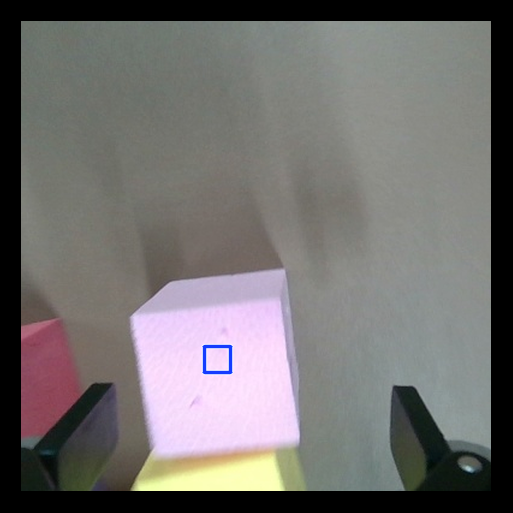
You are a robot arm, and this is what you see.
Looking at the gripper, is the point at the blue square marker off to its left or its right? Left
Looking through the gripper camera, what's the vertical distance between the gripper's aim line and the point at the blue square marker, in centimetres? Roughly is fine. Up: 2 cm
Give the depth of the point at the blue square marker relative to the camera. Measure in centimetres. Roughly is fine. 16 cm
